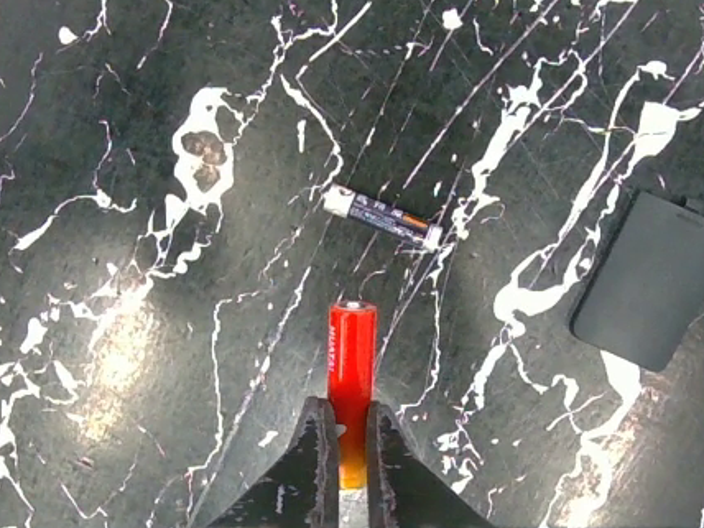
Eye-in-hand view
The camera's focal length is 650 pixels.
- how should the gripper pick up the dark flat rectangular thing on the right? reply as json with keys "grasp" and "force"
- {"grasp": "pinch across its narrower sides", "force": "gentle but firm"}
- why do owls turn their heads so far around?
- their eyes can barely move in their sockets, so they turn their heads to look around.
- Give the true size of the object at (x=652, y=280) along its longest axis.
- 0.055 m
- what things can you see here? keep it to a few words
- two batteries, a dark flat rectangular object, gripper fingers, marbled surface
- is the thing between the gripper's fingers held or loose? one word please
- held
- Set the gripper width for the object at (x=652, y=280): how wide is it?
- 0.039 m
